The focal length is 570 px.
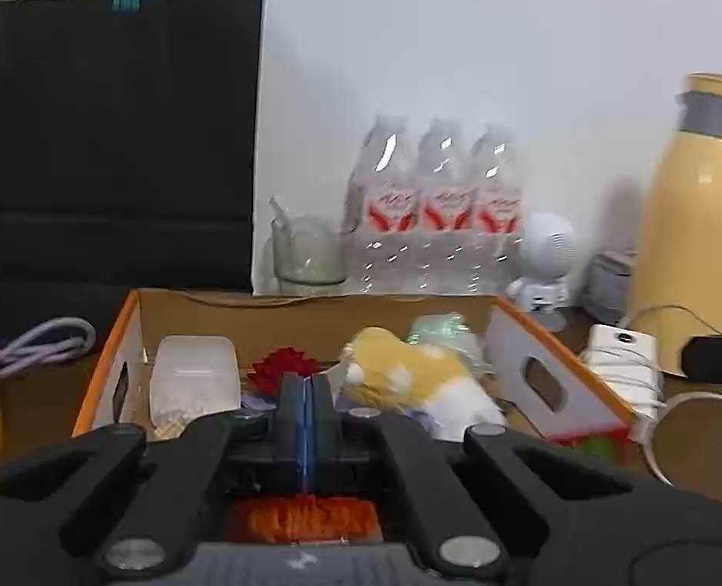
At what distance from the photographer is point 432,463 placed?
0.278ft

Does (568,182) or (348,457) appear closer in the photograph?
(348,457)

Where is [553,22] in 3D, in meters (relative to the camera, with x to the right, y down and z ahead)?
(0.235, -0.312, 0.592)

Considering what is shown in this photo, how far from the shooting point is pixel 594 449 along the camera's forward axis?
0.318 metres

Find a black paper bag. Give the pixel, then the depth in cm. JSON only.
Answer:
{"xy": [120, 140], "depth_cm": 43.4}

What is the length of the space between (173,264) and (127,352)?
0.110m

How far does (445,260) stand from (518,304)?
0.117 meters

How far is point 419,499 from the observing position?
0.239 ft

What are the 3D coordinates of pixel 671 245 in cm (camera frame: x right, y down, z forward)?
(31.9, -4.2, 52.0)

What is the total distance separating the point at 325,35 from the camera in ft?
1.783

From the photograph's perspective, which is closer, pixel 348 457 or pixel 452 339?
pixel 348 457

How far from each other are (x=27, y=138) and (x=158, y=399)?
10.00 inches

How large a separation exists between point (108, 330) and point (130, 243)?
85mm

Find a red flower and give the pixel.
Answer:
(280, 366)

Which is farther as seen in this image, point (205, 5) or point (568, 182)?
point (568, 182)

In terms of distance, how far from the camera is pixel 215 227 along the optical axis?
0.473m

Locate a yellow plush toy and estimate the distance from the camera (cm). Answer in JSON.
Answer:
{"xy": [404, 366], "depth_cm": 39.7}

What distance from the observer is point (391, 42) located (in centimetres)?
56.1

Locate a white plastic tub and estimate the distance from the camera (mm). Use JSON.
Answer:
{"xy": [194, 374], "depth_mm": 385}

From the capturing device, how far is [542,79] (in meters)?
0.614

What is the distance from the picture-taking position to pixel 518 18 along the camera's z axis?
0.581 m

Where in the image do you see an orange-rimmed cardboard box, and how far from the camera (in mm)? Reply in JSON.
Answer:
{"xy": [529, 339], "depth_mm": 462}
